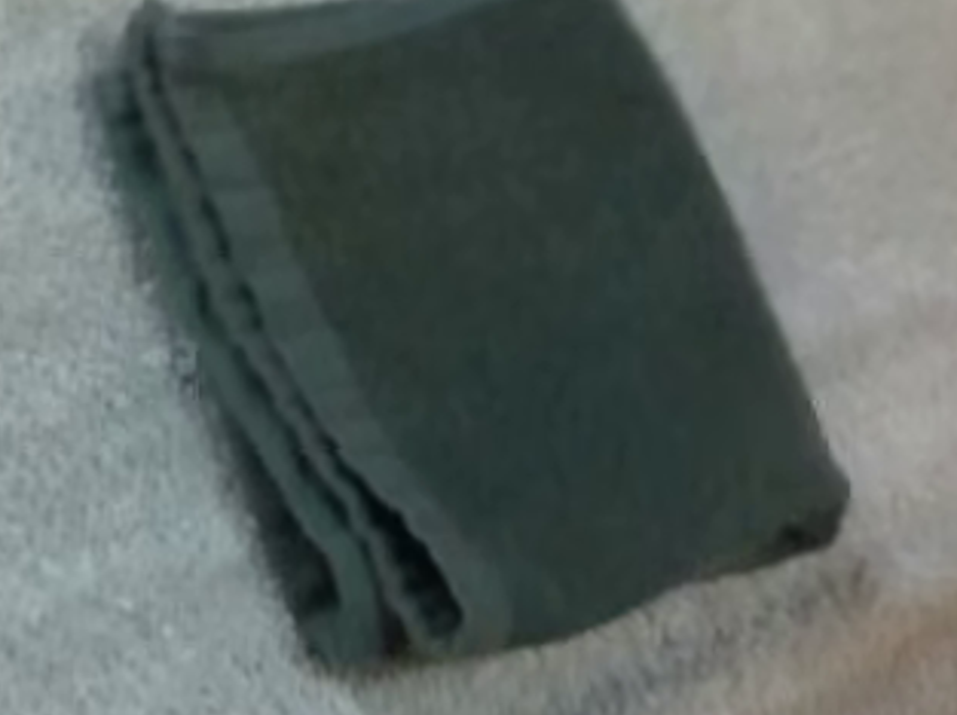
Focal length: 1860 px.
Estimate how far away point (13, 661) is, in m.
0.339
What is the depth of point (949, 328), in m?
0.508
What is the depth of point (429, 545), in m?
0.366
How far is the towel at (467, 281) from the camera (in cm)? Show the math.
Real size ≈ 15.3 cm
Edge pixels: (359, 1), (598, 622)
Size in pixels = sqrt((598 - 359)^2 + (622 - 1)^2) = 665 px
Distance from the camera = focal length * real size / size in pixels = 1860 * 15.3 / 665 = 42.8 cm
